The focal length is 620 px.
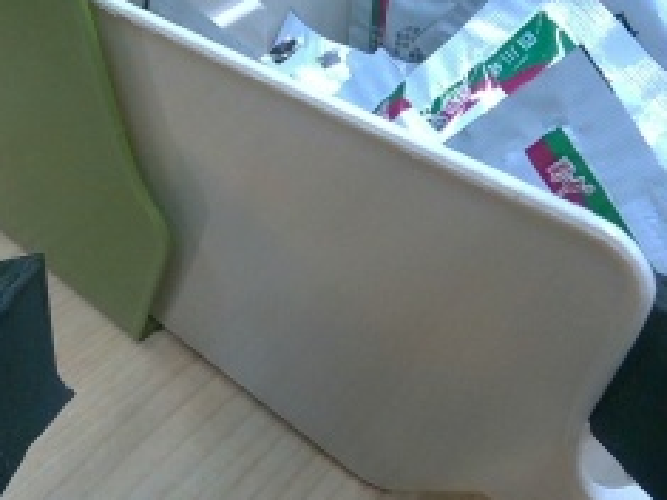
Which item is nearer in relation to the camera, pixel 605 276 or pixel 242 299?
pixel 605 276

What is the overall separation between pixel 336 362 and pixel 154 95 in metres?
0.064

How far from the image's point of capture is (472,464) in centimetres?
11.4

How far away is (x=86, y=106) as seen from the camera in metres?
0.124

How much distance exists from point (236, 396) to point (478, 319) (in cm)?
10.9

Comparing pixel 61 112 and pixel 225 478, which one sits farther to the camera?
pixel 225 478

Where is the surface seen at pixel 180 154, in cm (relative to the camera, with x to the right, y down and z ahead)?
(-2.9, -1.8, 11.5)

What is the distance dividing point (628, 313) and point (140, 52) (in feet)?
0.271

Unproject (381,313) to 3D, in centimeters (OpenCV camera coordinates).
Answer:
(0.8, 1.1, 10.6)

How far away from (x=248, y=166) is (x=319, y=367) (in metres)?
0.053

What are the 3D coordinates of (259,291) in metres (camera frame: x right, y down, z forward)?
(-0.016, 0.009, 0.133)

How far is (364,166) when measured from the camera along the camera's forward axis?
88 millimetres

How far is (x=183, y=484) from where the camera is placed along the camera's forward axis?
0.163 meters

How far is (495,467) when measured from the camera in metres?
0.110

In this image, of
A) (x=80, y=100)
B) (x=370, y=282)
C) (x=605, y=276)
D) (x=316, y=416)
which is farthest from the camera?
(x=316, y=416)

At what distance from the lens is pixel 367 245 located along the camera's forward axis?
0.321ft

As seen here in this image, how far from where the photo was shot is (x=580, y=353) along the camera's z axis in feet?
0.274

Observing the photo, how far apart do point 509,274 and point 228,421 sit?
11.7 centimetres

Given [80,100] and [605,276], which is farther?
[80,100]

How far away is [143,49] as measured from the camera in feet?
0.332

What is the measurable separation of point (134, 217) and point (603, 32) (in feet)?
0.422

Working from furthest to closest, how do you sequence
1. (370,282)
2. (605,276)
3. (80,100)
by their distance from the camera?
(80,100)
(370,282)
(605,276)

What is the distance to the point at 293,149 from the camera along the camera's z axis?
0.095 m
